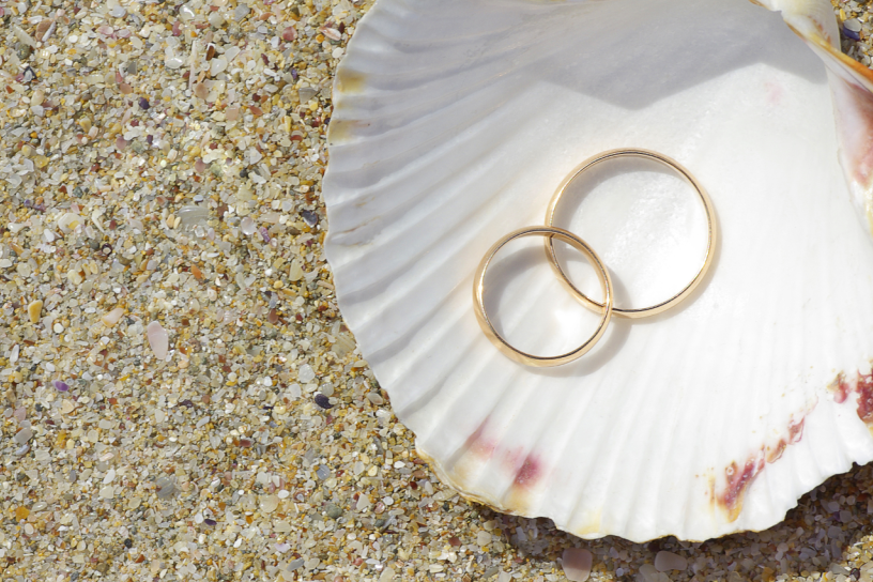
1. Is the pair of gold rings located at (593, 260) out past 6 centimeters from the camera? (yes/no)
Yes
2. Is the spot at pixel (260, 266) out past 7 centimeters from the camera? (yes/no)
Yes
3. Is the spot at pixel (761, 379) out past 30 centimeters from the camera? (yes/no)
No
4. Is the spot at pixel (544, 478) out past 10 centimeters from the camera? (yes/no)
Yes
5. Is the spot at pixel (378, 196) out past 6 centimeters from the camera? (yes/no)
Yes
